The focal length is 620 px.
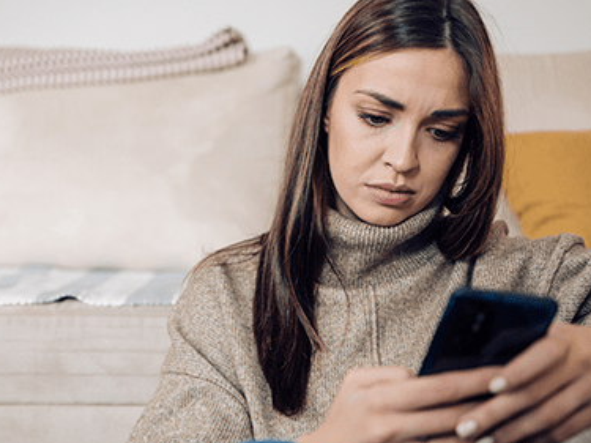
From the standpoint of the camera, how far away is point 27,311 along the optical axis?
1.01 m

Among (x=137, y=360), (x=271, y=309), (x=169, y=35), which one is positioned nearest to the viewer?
(x=271, y=309)

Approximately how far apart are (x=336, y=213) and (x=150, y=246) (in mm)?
778

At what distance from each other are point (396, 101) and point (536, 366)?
32cm

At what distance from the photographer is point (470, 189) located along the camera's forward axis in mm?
750

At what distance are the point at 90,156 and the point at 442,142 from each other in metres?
0.99

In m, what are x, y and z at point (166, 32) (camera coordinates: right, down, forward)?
(-0.36, -0.52, 1.71)

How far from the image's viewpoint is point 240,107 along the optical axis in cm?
149

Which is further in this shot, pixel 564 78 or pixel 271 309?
pixel 564 78

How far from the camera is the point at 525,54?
5.50ft

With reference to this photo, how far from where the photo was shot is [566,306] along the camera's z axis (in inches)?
25.1

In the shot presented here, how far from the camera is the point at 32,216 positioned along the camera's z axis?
1.40m

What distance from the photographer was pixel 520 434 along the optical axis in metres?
0.43

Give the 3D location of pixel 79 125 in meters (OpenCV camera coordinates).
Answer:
(-0.51, -0.23, 1.45)

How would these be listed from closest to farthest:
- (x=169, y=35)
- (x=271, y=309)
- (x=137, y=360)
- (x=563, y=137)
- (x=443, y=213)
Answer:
(x=271, y=309) → (x=443, y=213) → (x=137, y=360) → (x=563, y=137) → (x=169, y=35)

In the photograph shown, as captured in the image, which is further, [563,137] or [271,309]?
[563,137]

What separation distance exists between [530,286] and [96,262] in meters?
0.99

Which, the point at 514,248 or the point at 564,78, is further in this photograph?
the point at 564,78

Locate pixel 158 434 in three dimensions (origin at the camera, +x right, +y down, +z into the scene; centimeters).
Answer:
(-13, 20, 56)

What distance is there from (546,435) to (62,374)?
2.61 feet

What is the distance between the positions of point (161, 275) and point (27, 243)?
0.34 m

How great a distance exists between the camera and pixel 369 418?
0.41m

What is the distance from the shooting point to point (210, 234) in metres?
1.39
